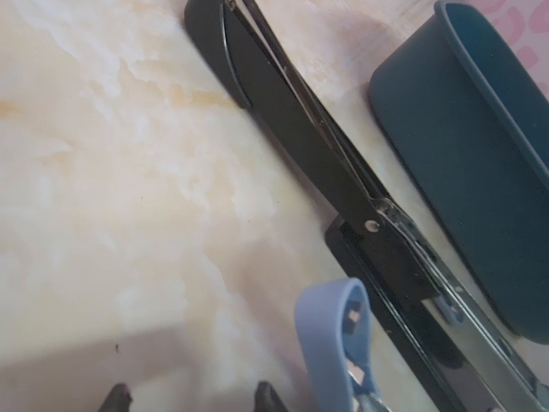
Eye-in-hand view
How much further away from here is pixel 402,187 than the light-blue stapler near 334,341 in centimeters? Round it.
17
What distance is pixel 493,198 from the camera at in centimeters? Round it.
26
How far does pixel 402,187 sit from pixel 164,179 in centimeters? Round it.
19
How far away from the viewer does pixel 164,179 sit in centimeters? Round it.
13
